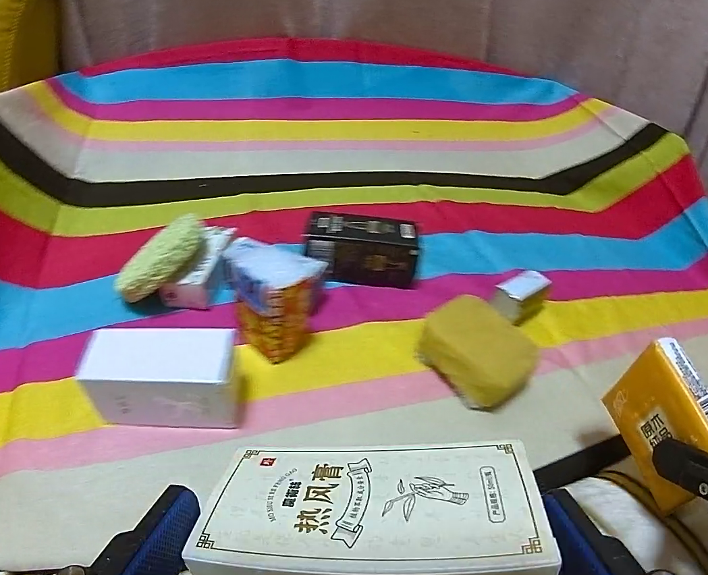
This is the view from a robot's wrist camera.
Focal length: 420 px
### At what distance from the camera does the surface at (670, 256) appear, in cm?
44.7 centimetres

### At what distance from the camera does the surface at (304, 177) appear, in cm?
46.2 centimetres

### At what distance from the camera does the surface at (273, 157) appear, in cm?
48.6 centimetres

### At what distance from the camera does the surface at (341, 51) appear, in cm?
57.1 centimetres

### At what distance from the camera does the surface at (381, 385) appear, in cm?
24.0 centimetres

